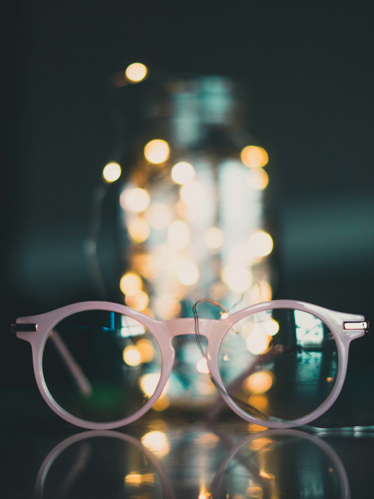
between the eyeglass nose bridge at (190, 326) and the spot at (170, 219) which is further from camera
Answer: The spot at (170, 219)
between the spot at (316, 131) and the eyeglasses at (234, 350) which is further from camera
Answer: The spot at (316, 131)
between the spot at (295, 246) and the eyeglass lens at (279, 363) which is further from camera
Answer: The spot at (295, 246)
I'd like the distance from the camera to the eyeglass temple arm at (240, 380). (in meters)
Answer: 0.269 meters
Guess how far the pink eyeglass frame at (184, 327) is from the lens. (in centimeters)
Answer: 27.0 centimeters
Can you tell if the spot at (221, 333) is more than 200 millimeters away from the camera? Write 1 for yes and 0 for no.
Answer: 1
